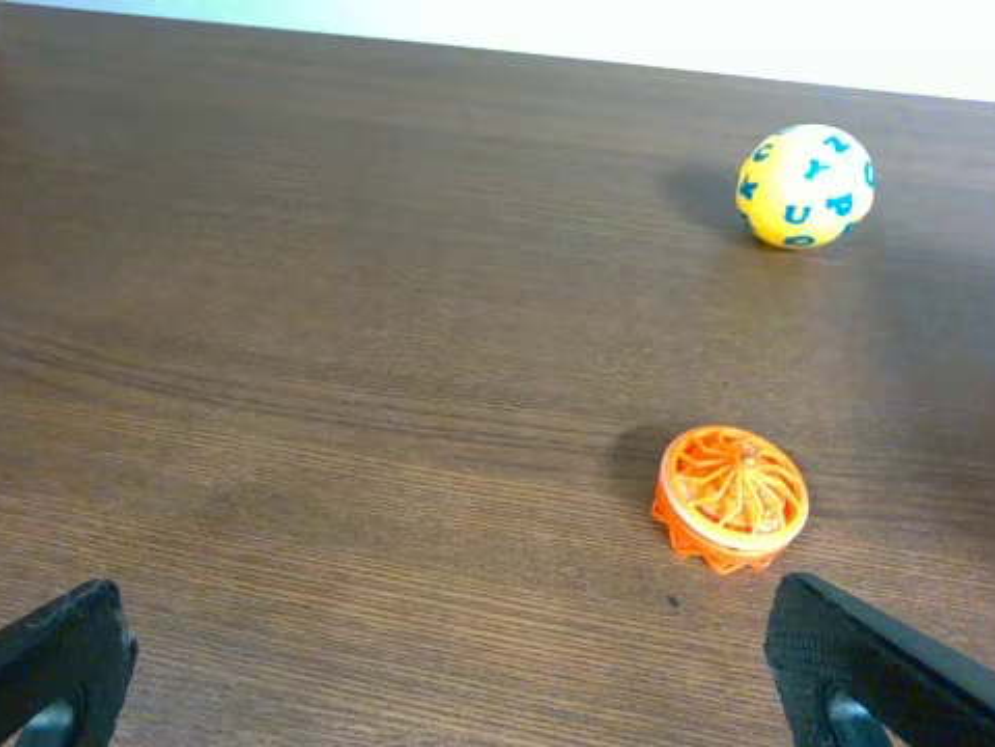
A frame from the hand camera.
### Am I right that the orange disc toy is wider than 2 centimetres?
yes

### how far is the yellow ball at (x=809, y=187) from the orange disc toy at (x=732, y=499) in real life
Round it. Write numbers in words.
nineteen centimetres

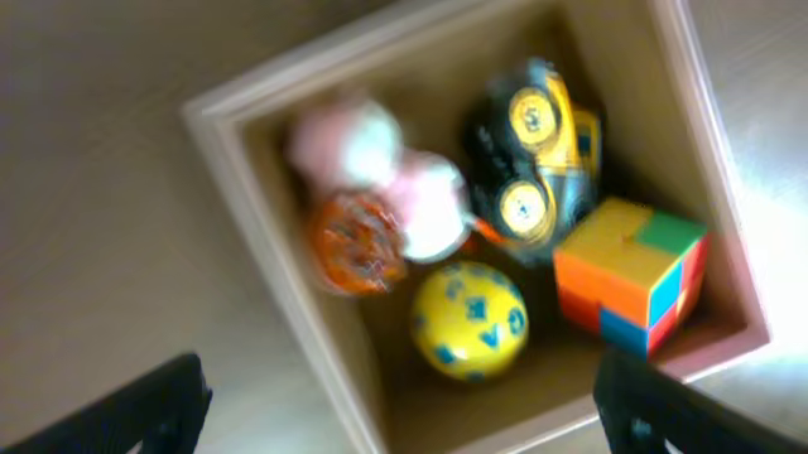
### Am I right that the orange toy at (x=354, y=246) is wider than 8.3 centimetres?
no

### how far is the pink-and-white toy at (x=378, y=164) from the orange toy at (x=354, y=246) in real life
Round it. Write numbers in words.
four centimetres

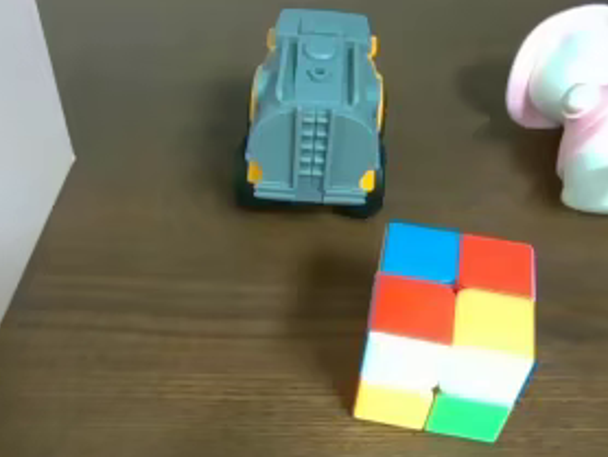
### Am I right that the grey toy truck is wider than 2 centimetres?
yes

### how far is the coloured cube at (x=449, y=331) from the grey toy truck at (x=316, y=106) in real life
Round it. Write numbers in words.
ten centimetres

